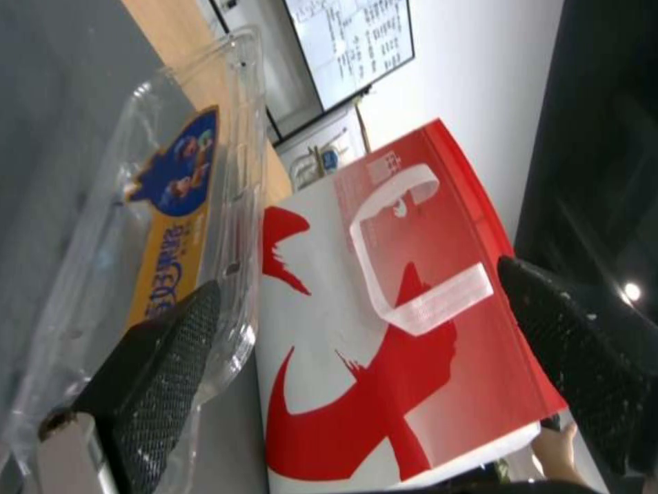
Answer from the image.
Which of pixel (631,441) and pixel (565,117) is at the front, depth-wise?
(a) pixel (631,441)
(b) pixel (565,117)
a
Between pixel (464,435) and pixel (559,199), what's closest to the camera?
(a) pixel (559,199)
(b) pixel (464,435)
b
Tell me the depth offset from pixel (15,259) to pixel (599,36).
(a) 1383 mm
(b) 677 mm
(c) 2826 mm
c
